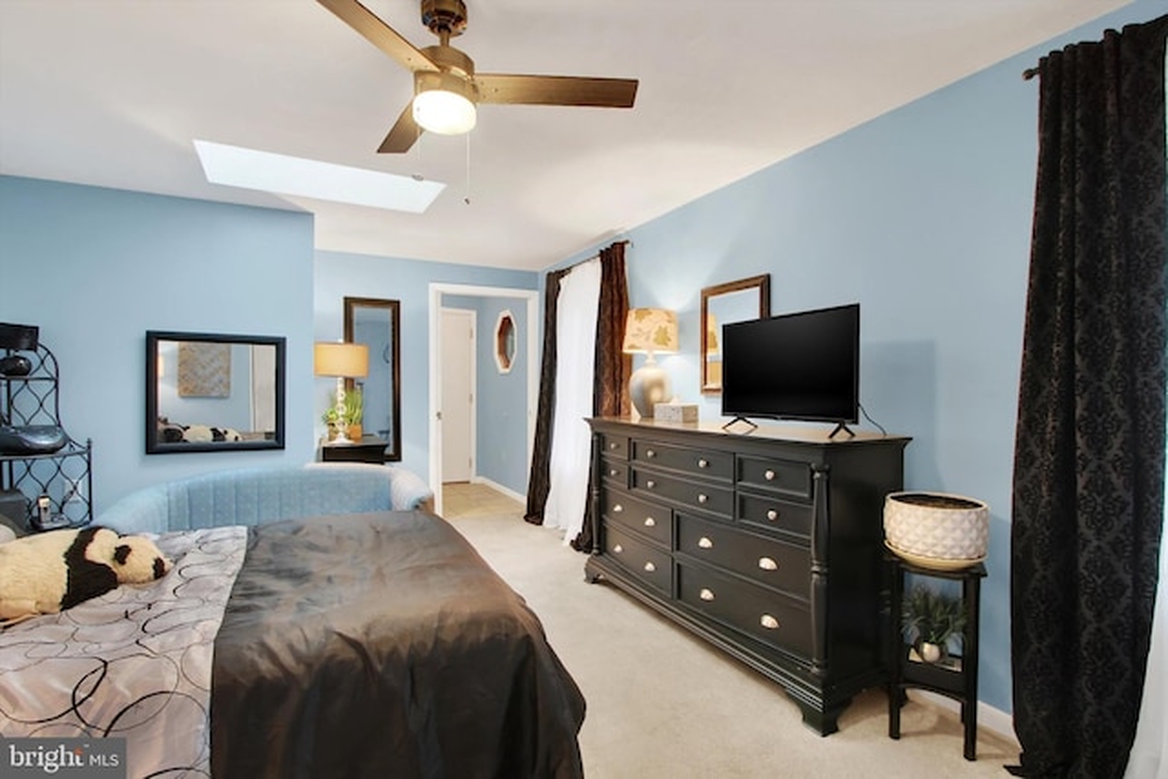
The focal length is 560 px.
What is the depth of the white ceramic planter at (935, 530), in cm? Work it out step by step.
Opposite edges: (883, 529), (988, 529)
True size ≈ 36.5 cm
Size in pixels = 988 - 883 = 105 px
Distance = focal length × true size / size in pixels = 560 × 36.5 / 105 = 194.7 cm
